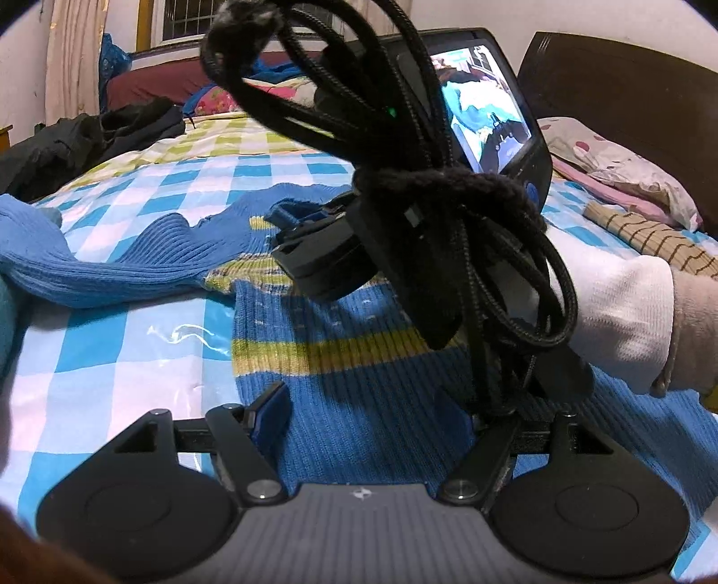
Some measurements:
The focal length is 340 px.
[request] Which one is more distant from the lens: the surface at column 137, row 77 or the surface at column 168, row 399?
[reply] The surface at column 137, row 77.
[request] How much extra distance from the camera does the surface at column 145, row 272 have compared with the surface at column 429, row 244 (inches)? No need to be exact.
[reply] Approximately 4 in.
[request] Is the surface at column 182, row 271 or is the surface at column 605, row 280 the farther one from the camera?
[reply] The surface at column 182, row 271.
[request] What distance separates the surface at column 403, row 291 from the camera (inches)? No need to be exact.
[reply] Approximately 4 in.
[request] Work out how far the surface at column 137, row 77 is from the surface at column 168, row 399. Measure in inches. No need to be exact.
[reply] Approximately 91 in.
